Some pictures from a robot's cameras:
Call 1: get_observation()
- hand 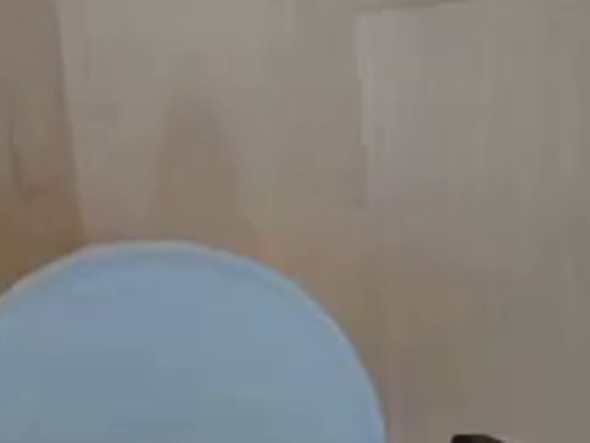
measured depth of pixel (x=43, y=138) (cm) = 14.4
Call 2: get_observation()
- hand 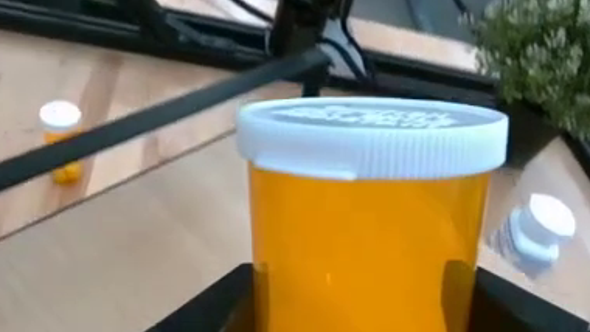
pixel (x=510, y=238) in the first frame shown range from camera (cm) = 15.4
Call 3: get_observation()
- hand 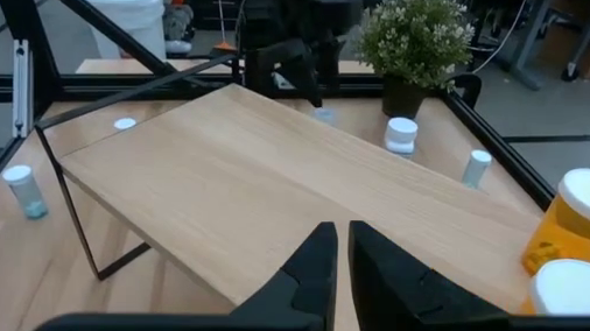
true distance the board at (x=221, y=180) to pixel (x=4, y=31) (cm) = 360.4
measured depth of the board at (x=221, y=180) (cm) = 29.0
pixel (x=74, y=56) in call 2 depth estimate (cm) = 49.1
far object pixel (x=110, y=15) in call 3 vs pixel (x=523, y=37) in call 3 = pixel (x=523, y=37) in call 3
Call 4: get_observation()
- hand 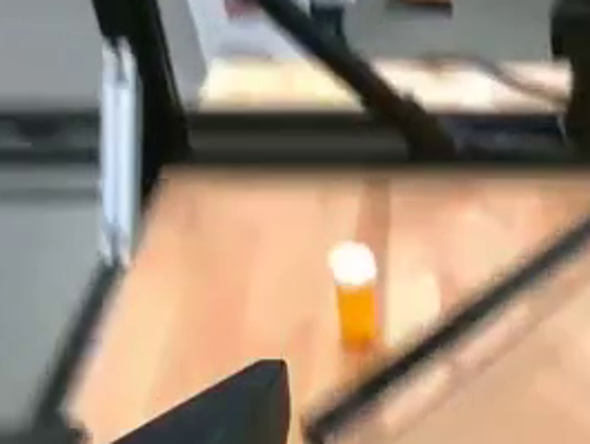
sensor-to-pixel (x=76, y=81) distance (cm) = 256.0
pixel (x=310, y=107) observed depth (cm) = 63.1
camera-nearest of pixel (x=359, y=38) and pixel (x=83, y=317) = pixel (x=83, y=317)
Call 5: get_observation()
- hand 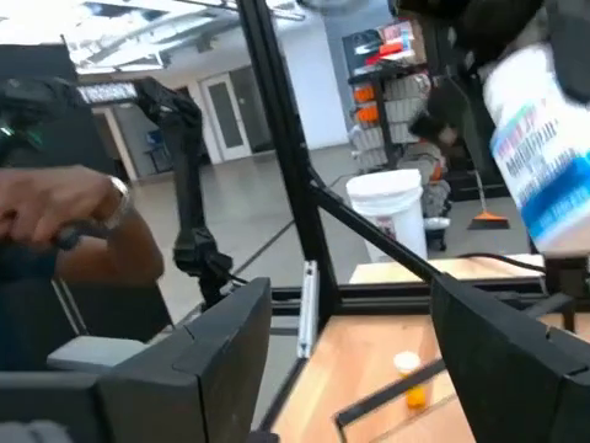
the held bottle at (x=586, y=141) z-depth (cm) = 13.8
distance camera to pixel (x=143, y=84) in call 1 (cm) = 14.6
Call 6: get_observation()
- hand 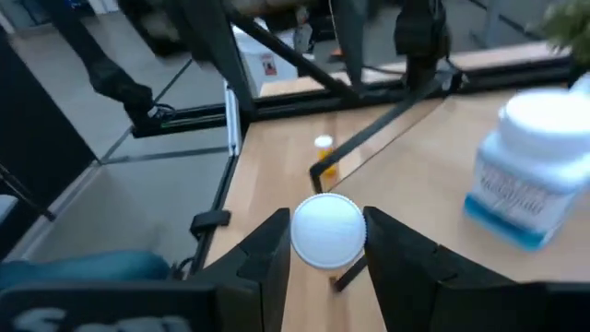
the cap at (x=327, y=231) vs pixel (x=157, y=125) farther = pixel (x=157, y=125)
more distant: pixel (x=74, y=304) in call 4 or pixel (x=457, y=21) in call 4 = pixel (x=457, y=21) in call 4
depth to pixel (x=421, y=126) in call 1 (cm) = 15.2
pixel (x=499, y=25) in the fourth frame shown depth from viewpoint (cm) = 261.5
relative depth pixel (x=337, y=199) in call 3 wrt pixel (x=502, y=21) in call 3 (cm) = -283.2
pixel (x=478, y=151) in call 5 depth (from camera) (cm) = 19.5
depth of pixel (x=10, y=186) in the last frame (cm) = 166.7
